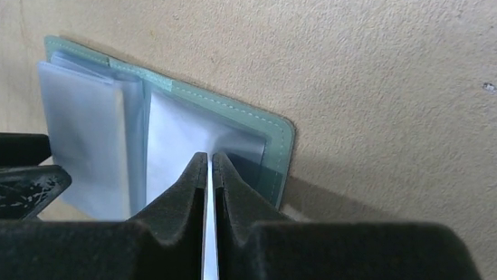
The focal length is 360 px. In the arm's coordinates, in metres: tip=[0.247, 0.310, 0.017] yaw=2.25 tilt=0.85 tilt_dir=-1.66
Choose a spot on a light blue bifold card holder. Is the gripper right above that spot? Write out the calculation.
Light blue bifold card holder: at (128, 125)
Where the gripper would land: (221, 153)
Gap right in the image ≈ -0.045 m
Gap up in the image ≈ 0.007 m
Image right, in the arm's axes = (cos(yaw), sin(yaw)) = (cos(2.25), sin(2.25)) = (-0.628, 0.778)
Image up, in the arm's axes = (-sin(yaw), cos(yaw)) = (-0.778, -0.628)
Move = gap right · image right + gap up · image up = -0.045 · (-0.628, 0.778) + 0.007 · (-0.778, -0.628) = (0.023, -0.039) m
Goal = tip + move = (0.247, 0.310) + (0.023, -0.039) = (0.270, 0.271) m
Distance to move = √(0.023² + (-0.039)²) = 0.045 m
Lined up (within 0.02 m)? 0.045 ≥ 0.02, so no
